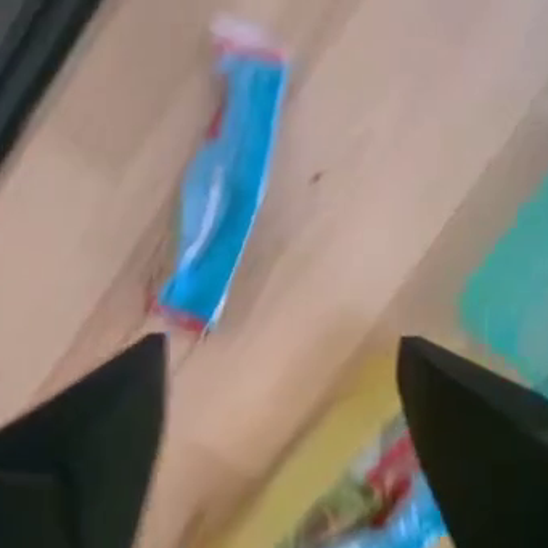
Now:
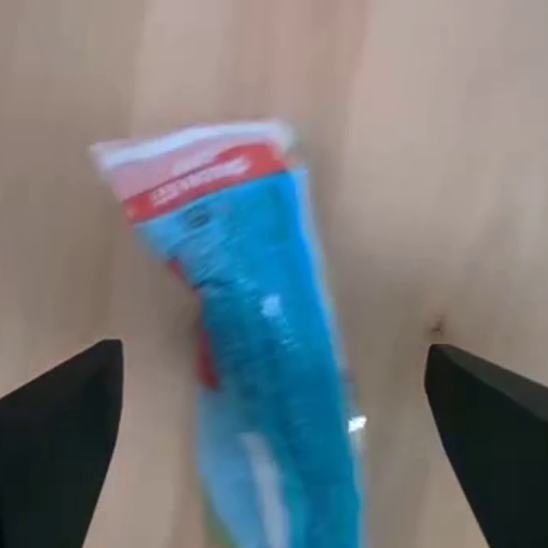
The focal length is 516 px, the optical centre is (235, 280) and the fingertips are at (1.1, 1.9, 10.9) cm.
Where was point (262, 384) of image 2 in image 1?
[239, 147]
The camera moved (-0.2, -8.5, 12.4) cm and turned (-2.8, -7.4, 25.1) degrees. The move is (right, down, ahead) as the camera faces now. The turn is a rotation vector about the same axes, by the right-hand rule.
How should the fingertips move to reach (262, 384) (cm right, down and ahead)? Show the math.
In image 1: (239, 147)
Lens distortion: small
Corrected for the turn = (239, 147) rotated by (2.8, 7.4, -25.1) degrees = (241, 117)
Shift in y = 117 - 384 = -267 px
Pixels from centre = 117 - 280 = -163 px
Depth = (focal length × move down - pixels from centre × move ahead) / shift = (516 × (-8.5) - (-163) × 12.4) / (-267) = (-4386 - (-2021.2)) / (-267) = -2364.8 / (-267) = 8.9 cm
Right of the camera = (x - centre x) × depth / focal length = (262 - 235) × 8.9 / 516 = 0.5 cm
Down from the camera = (y - centre y) × depth / focal length = (384 - 280) × 8.9 / 516 = 1.8 cm
Offset = (right, down, depth) - fingertips = (0.5, 1.8, 8.9) - (1.1, 1.9, 10.9) = (-0.6, -0.1, -2.0) cm
If I closed now, would that point be between the fingertips? yes
